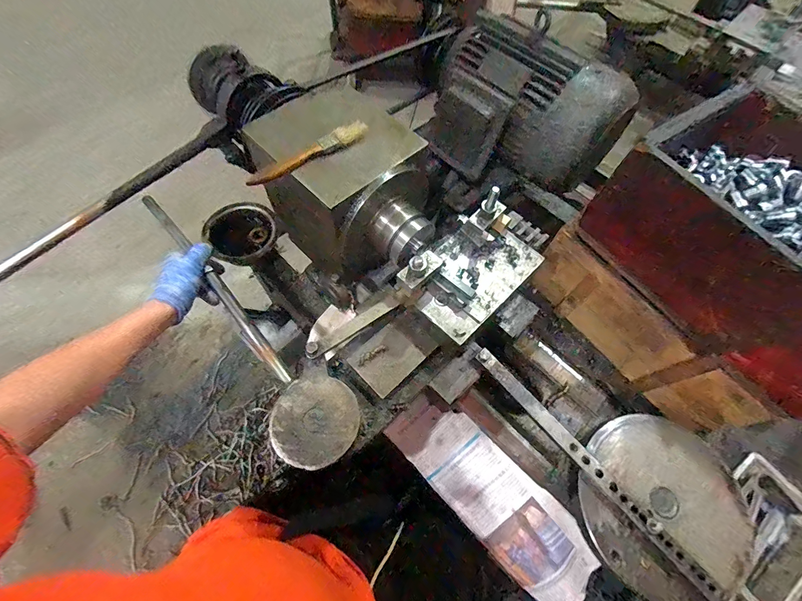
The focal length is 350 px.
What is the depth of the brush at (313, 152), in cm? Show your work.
Edges: (245, 181), (368, 125)
Real size parallel to the image plane ≈ 15.3 cm
Size in pixels = √((368 − 245)² + (181 − 125)²) = 135 px
Distance = focal length × real size / size in pixels = 350 × 15.3 / 135 = 39.7 cm
